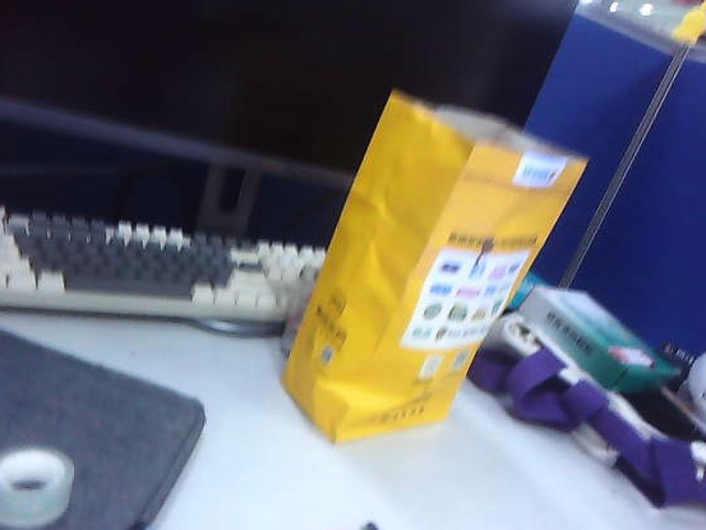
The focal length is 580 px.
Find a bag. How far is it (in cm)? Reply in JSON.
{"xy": [456, 202], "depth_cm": 40.0}
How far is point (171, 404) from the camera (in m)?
0.443
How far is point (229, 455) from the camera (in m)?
0.448
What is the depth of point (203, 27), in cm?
51.2
